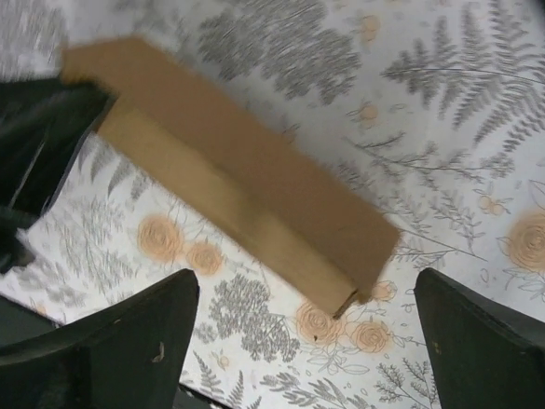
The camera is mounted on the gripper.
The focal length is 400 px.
Q1. Is the target, the floral-patterned table cover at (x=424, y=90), left or right of where the fingers are?
A1. Right

Q2. how far are the fingertips from the cardboard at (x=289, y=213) (inches)?
A2. 1.8in

Q3. Tell me whether the jaws would still fall short of the floral-patterned table cover once pushed 4in along their axis.
A3. Yep

